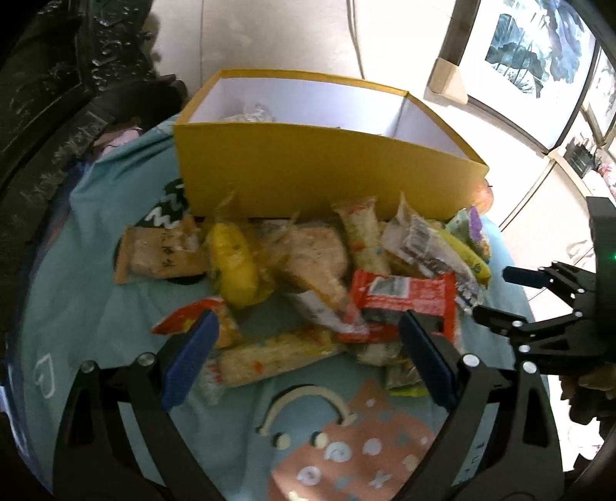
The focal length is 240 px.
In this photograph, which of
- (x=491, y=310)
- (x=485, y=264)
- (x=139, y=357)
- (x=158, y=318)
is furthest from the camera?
(x=485, y=264)

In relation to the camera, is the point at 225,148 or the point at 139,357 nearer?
the point at 139,357

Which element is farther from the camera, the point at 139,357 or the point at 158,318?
the point at 158,318

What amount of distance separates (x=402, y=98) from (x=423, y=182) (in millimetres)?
235

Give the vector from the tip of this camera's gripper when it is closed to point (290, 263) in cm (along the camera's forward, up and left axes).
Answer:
(2.3, 2.4, 1.1)

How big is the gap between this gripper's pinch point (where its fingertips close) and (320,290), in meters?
0.019

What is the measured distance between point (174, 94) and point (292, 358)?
416 mm

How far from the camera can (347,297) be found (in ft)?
0.484

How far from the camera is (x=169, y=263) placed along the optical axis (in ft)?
0.615

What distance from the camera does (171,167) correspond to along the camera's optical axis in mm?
269

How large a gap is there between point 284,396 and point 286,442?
4.1 centimetres

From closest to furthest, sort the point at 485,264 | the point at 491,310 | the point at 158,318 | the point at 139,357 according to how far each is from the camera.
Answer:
the point at 139,357
the point at 491,310
the point at 158,318
the point at 485,264

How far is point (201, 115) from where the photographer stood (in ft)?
0.697

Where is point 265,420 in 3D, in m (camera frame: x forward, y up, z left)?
(0.145, -0.135, 0.033)

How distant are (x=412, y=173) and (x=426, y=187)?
30 millimetres

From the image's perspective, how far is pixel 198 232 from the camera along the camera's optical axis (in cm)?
21.3

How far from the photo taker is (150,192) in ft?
0.809

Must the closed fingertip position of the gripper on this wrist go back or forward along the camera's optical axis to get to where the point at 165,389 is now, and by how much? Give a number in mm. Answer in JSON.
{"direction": "back", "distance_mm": 74}

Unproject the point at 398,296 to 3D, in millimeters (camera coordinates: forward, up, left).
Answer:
(162, -37, -67)

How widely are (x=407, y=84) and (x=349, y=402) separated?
0.559m

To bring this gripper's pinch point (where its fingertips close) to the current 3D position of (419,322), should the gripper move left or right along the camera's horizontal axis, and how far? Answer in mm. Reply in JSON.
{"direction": "right", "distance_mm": 48}

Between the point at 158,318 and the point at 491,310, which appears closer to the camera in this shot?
the point at 491,310

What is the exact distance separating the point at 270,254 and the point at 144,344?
140 mm

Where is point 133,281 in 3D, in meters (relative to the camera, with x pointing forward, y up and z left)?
(0.182, -0.034, 0.168)

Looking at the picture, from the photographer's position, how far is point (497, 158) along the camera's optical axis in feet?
1.839

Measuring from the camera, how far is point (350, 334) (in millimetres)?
151

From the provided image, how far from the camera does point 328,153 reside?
7.20 inches
